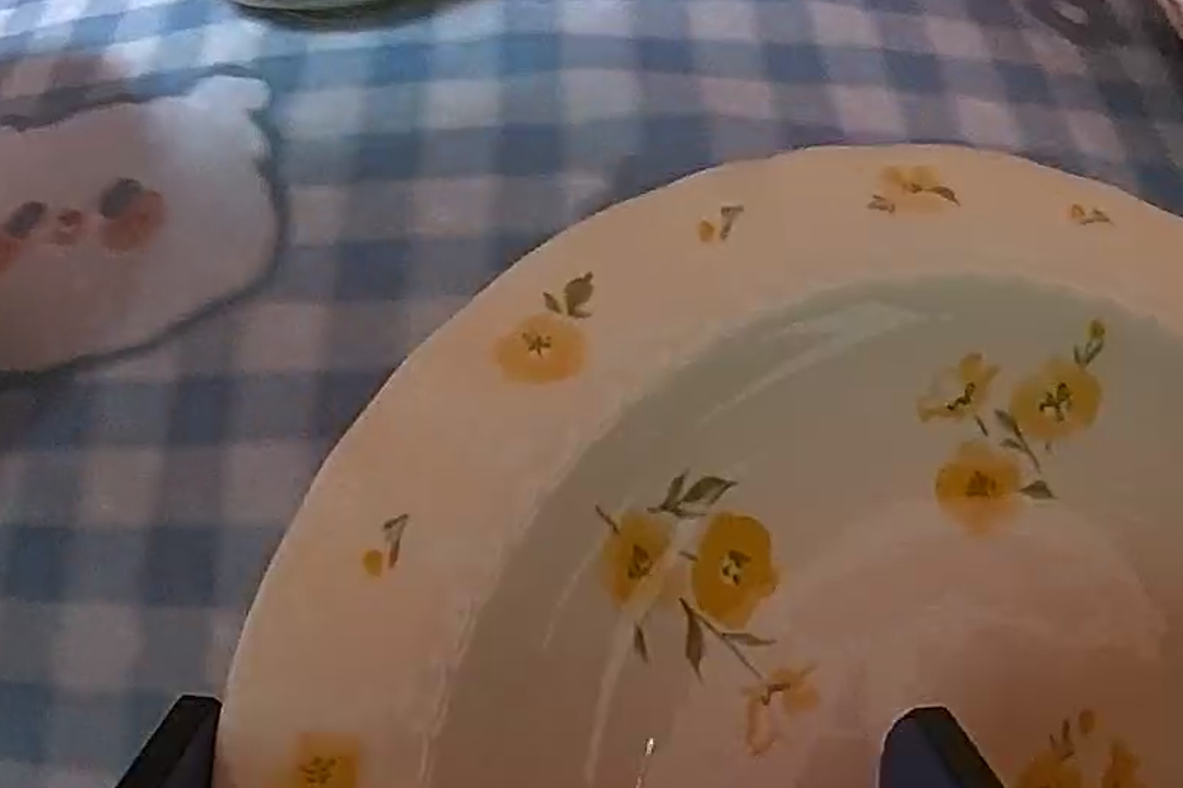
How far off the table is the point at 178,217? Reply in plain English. It's 0.0 centimetres up.
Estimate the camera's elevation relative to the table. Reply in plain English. It's 14.1 centimetres up.
